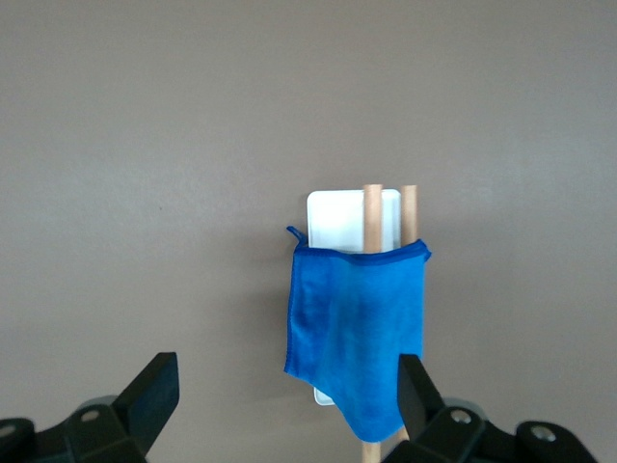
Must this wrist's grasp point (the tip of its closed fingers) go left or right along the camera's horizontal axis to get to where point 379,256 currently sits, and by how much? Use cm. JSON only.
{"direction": "right", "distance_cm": 6.3}

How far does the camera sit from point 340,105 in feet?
1.39

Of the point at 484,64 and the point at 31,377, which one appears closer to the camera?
the point at 31,377

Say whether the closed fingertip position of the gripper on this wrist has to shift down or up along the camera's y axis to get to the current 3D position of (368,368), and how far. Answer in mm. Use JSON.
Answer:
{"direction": "down", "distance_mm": 44}

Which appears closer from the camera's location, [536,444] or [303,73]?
[536,444]

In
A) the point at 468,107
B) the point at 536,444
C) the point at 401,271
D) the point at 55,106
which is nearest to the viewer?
the point at 536,444

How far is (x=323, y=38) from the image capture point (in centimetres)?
41.9

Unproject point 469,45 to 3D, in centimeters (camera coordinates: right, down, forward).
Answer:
(18.7, -22.5, 44.0)

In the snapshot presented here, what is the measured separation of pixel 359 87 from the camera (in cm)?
42.6

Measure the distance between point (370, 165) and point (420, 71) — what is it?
12.5 cm

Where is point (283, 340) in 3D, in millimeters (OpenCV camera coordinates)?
(-32, 120, 427)

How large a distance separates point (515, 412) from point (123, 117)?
1.901 feet

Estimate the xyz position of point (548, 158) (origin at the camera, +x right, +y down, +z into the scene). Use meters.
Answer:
(0.292, -0.095, 0.457)

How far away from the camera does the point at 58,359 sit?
1.308ft

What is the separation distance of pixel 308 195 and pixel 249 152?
0.08 meters

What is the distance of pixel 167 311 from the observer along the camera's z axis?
1.348 ft

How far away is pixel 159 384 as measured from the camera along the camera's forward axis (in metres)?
0.13

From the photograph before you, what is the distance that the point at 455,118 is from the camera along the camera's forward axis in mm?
441

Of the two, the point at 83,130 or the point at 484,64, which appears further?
the point at 484,64

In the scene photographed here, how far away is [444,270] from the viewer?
1.467ft

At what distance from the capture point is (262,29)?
411 millimetres

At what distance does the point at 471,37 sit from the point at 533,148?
0.15 m

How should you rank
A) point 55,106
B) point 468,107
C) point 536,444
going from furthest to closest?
point 468,107, point 55,106, point 536,444

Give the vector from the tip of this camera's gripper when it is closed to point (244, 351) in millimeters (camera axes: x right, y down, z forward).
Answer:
(-66, 69, 259)

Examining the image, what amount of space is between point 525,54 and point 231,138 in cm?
36.7

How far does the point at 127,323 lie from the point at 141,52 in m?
0.29

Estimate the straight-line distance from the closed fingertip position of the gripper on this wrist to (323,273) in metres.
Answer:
0.22
